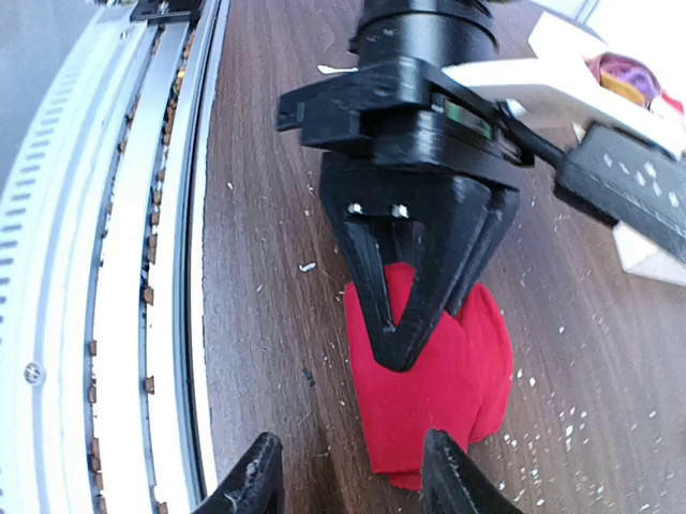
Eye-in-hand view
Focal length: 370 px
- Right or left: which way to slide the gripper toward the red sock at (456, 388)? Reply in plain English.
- Right, as far as I can tell.
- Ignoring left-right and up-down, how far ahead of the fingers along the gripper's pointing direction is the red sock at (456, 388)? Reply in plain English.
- About 3.7 cm along the axis.
